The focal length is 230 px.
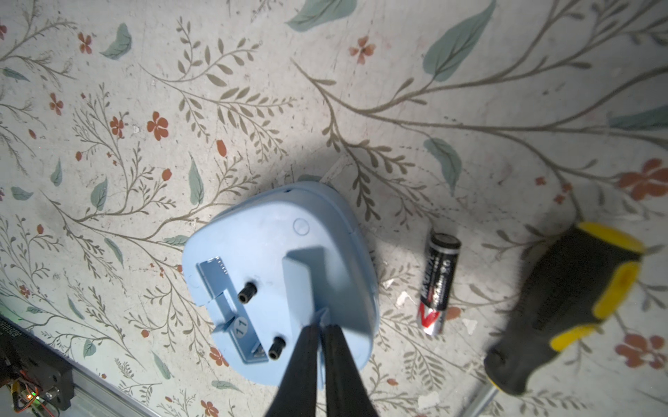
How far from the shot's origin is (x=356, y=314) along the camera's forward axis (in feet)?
0.326

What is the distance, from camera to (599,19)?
86 mm

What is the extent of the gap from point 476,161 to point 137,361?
31.7 centimetres

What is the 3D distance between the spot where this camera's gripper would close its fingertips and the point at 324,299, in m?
0.014

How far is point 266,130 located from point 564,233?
152 mm

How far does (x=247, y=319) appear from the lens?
134mm

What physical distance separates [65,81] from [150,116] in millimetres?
74

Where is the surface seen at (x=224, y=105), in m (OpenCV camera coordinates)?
(-0.057, -0.053, 0.135)

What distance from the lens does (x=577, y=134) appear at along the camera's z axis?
96 mm

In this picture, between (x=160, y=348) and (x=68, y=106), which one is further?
(x=160, y=348)

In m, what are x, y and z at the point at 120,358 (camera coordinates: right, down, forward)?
(-0.200, 0.142, 0.231)

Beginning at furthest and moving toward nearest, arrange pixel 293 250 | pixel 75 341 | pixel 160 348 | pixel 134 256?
pixel 75 341 > pixel 160 348 > pixel 134 256 > pixel 293 250

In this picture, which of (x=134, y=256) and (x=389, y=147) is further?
(x=134, y=256)

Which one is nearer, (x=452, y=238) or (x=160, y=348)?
(x=452, y=238)

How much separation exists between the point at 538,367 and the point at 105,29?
289mm

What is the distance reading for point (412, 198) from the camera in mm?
120

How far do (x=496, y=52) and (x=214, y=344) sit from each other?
247mm

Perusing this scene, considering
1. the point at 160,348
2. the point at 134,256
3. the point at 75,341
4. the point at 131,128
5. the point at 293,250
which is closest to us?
the point at 293,250

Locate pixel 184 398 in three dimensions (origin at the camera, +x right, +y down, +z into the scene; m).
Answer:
(-0.129, 0.169, 0.218)

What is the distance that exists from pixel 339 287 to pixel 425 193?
61mm

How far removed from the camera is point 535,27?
0.299 feet

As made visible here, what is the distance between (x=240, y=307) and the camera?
5.12 inches

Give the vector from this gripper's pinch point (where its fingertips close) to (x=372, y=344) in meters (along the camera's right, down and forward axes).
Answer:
(0.020, 0.007, 0.007)

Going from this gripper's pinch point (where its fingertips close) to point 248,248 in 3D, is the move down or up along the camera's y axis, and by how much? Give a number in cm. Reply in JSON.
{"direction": "up", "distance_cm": 3.2}

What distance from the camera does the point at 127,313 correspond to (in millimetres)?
210

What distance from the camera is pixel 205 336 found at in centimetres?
18.9

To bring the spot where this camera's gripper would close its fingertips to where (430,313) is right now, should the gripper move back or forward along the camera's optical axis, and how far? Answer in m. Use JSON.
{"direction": "forward", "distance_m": 0.022}
